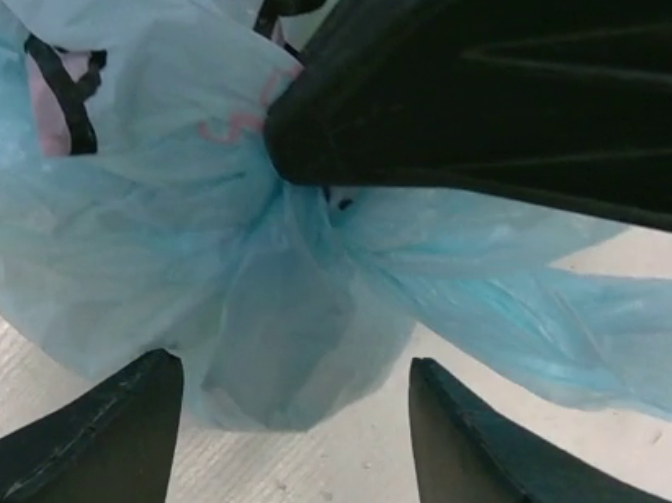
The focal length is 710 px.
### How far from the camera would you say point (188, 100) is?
Approximately 10.1 centimetres.

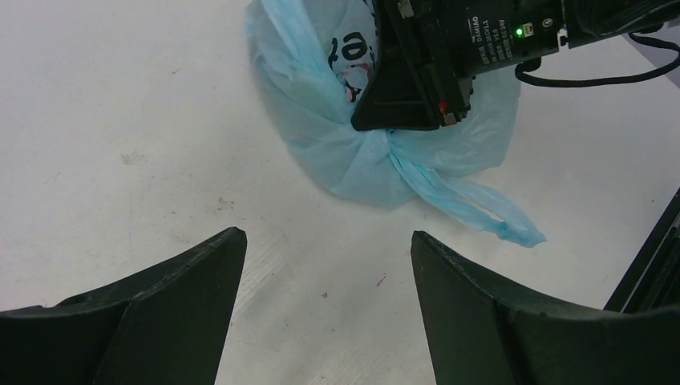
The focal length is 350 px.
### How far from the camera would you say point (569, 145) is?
Approximately 43.0 centimetres.

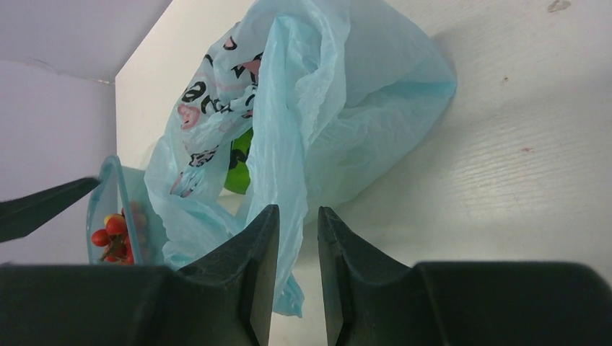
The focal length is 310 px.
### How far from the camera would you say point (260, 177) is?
Approximately 19.2 centimetres.

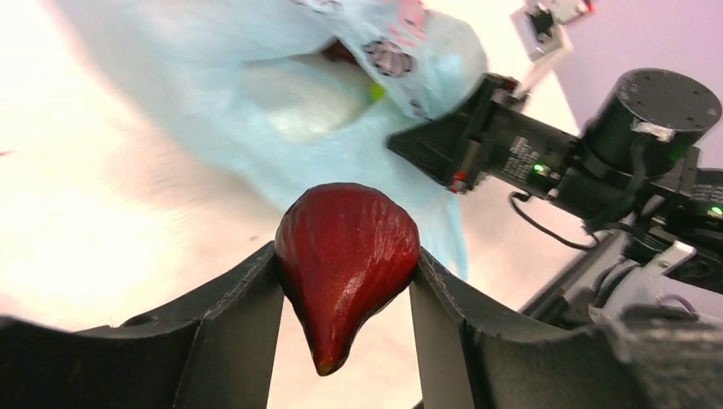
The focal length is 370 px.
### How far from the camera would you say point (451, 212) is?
Approximately 43.7 centimetres.

